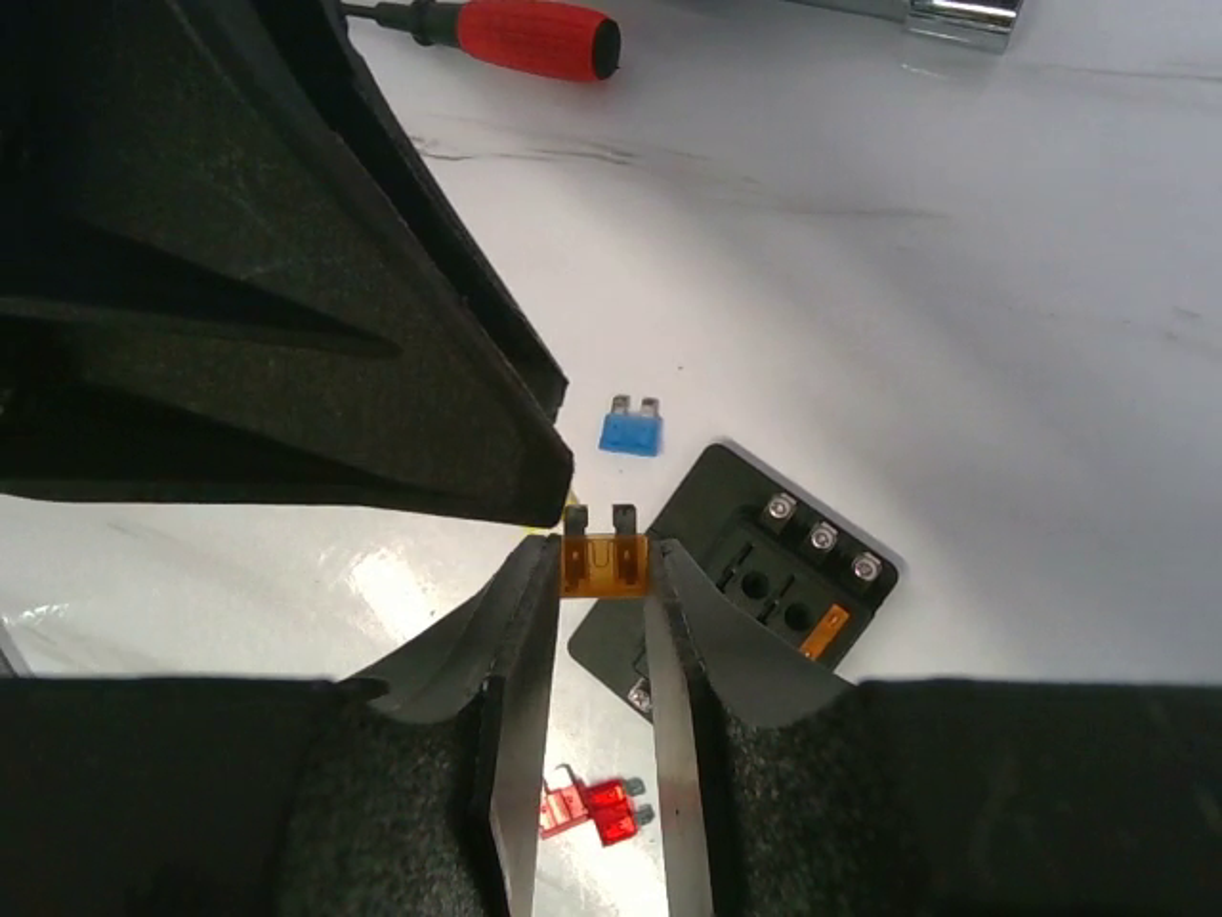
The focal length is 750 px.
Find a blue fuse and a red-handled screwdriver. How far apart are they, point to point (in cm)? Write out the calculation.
Blue fuse: pixel (631, 430), depth: about 24.8 cm
Red-handled screwdriver: pixel (531, 37), depth: about 24.8 cm
Offset across the image: about 13.5 cm
Depth offset = 24.8 - 24.8 = 0.0 cm
Total distance = sqrt(offset across the image^2 + depth offset^2) = sqrt(13.5^2 + 0.0^2) = 13.5 cm
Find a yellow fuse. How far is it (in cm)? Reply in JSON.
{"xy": [600, 564], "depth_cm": 14.8}
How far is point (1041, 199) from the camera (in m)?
0.22
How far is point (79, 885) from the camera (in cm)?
2.8
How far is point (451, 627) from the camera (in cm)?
9.5
